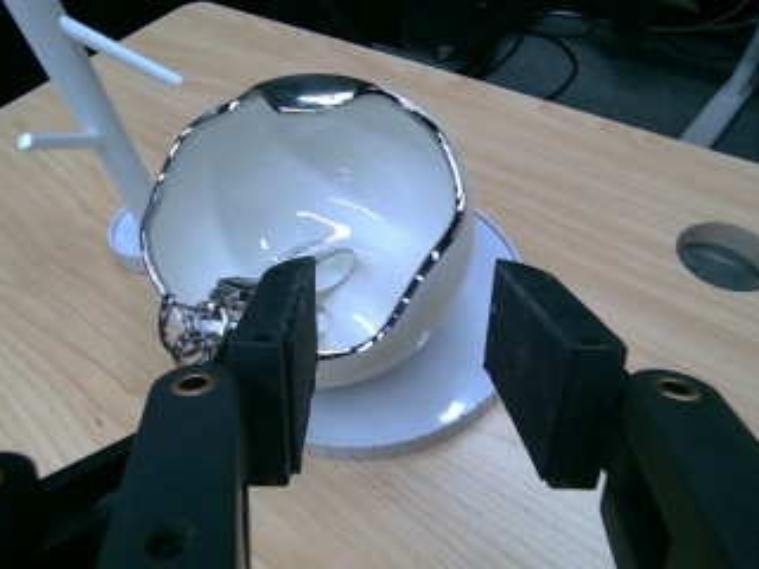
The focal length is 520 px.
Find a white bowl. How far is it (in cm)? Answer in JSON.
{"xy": [311, 171], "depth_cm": 26.1}
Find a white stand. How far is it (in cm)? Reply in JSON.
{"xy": [58, 36], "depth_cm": 22.5}
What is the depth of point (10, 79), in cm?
61.0
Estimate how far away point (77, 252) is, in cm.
33.3
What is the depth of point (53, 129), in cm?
42.9
